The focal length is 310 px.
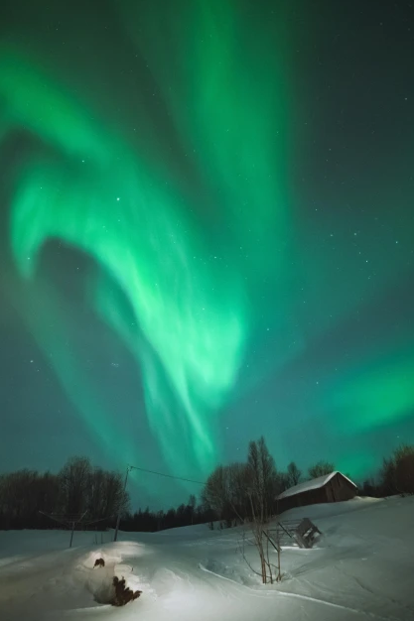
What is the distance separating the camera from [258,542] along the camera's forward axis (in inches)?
408

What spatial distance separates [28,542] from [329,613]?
3489 cm

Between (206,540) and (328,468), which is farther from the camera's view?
(328,468)

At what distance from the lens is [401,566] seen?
8.76 meters

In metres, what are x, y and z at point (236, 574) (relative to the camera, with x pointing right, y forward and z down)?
(1.17, 11.44, 10.73)

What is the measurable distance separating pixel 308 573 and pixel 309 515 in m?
28.7

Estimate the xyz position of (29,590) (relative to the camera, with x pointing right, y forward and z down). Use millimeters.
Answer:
(-7052, 10890, 11241)

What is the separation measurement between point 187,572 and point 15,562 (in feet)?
39.2

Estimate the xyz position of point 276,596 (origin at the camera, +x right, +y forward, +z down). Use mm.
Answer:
(1928, 7999, 8125)

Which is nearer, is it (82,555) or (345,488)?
(82,555)

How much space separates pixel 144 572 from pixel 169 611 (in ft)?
14.6

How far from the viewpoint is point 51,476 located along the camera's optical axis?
52.7 m

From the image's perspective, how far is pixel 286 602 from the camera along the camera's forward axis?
7.33 metres

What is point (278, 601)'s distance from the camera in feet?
24.7

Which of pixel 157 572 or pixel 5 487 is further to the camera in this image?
pixel 5 487

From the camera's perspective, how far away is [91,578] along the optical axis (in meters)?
11.4

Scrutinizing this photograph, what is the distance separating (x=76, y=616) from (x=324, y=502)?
39.4 metres

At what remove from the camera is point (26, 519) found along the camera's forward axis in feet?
142

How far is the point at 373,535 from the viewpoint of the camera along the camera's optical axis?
1335 centimetres

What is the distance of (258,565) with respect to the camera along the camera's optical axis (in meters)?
12.6

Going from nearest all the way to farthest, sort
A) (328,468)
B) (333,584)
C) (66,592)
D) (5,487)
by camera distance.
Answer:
(333,584) < (66,592) < (5,487) < (328,468)

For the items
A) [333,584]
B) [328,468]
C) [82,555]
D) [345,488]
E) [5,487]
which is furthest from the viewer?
[328,468]

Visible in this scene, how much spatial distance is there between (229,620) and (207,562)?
808cm
